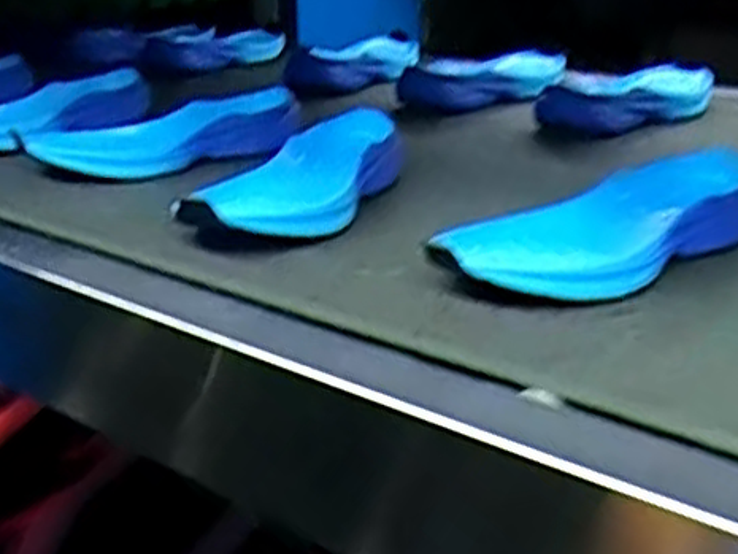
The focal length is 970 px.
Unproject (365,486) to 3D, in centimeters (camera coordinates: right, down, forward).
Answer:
(-0.2, 13.2, 60.8)

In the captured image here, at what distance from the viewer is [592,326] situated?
0.501m

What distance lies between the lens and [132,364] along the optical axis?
44.18 inches

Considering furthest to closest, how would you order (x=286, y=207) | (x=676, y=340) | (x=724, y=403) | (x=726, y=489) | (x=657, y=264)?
1. (x=286, y=207)
2. (x=657, y=264)
3. (x=676, y=340)
4. (x=724, y=403)
5. (x=726, y=489)

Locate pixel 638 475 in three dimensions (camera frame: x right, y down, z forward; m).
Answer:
(0.102, 0.075, 0.369)

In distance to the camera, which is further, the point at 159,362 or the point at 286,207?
the point at 159,362

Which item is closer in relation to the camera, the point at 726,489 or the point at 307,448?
the point at 726,489

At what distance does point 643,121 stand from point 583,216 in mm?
347

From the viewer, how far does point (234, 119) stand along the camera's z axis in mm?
812

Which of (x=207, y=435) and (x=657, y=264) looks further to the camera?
(x=207, y=435)

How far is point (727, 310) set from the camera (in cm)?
52.9

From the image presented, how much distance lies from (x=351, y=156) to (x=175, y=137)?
16.8 cm

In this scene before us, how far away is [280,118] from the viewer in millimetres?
837

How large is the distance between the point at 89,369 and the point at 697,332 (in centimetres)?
77.4

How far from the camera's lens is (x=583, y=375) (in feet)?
1.490

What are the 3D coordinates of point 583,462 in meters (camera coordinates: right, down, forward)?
(0.083, 0.072, 0.375)

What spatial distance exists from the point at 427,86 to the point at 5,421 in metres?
0.600

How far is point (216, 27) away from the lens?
1330mm

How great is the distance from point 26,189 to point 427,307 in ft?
1.325

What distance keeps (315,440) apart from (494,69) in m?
0.534

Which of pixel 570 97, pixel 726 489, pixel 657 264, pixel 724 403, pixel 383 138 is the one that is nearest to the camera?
pixel 726 489

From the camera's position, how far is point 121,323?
1.115 m

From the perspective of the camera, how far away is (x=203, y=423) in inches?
47.47
